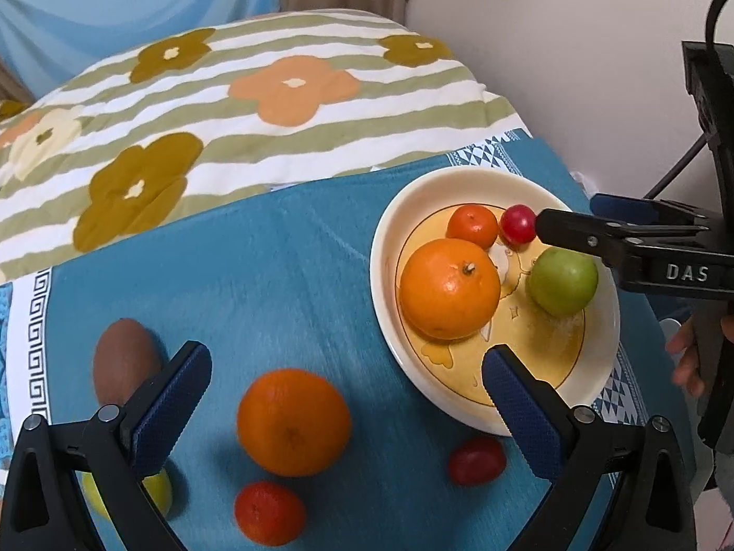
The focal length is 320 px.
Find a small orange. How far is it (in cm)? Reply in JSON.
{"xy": [450, 288], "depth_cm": 16.1}
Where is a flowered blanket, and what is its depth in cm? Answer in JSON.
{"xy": [177, 127], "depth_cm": 54.5}
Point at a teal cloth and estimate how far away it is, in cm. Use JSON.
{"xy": [264, 278], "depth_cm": 21.3}
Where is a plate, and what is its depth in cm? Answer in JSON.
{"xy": [572, 353], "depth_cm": 18.9}
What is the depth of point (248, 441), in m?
0.126
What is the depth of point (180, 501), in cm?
13.1
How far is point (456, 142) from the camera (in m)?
0.564
